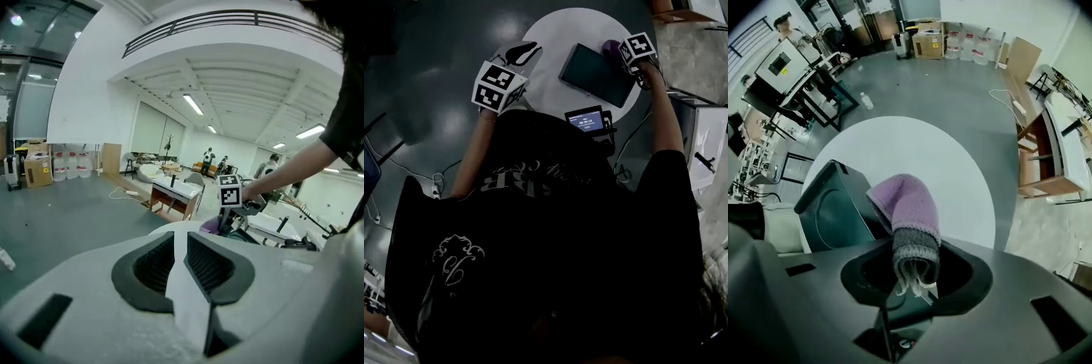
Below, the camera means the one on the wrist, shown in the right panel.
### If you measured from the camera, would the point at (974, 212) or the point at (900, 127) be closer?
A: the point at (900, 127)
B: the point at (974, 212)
B

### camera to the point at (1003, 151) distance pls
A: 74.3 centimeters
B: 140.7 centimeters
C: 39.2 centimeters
A

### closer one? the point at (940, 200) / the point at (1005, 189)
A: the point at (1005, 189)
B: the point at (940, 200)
B

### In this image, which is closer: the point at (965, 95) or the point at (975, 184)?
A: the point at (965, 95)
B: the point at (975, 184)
B

